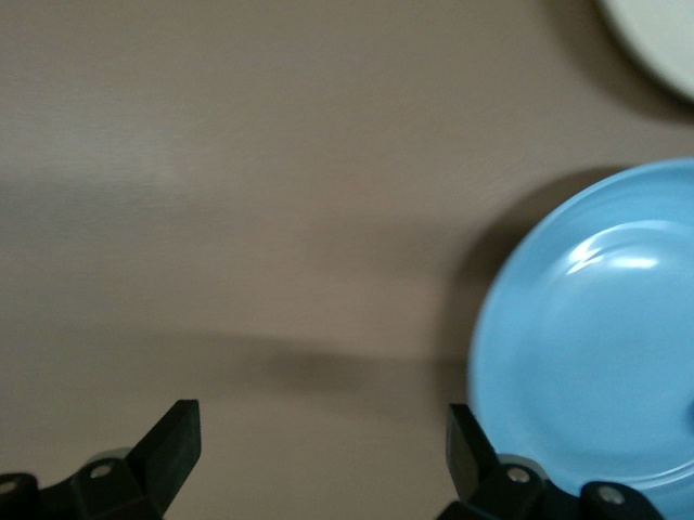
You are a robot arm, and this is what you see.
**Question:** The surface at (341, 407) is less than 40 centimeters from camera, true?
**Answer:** Yes

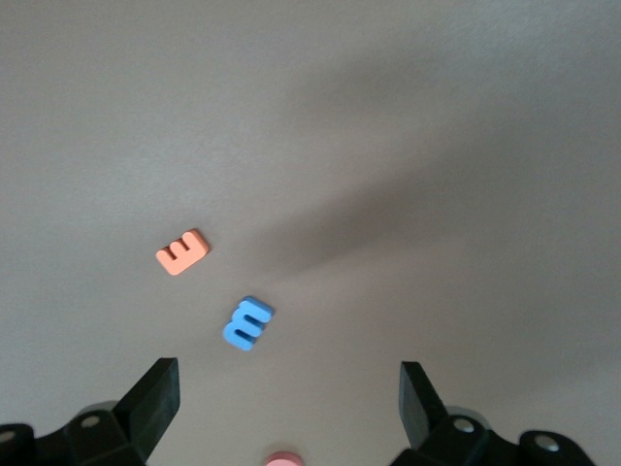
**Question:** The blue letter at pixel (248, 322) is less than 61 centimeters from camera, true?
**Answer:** Yes

